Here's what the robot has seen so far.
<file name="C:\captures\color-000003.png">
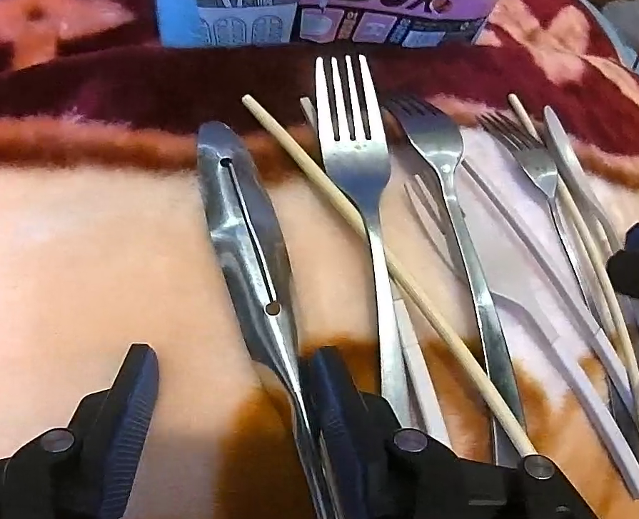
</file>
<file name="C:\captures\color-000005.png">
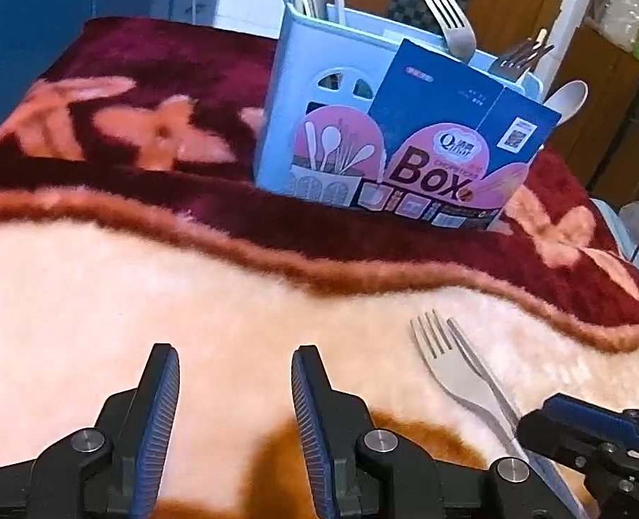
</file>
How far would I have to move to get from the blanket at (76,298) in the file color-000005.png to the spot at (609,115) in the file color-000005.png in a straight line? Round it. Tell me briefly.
Best guess: 117 cm.
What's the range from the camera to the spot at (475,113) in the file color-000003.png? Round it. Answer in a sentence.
It's 19 cm away.
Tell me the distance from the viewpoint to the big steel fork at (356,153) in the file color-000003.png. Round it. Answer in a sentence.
I'd estimate 15 cm.
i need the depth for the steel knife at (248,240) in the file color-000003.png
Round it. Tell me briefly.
13 cm.
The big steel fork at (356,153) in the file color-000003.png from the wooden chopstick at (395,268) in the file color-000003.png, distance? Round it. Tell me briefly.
4 cm or so.
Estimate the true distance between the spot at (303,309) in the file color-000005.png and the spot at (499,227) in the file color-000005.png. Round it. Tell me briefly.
Roughly 22 cm.
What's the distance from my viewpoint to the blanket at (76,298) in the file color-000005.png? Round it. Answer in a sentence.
That's 17 cm.
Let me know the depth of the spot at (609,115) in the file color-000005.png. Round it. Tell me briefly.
Around 89 cm.
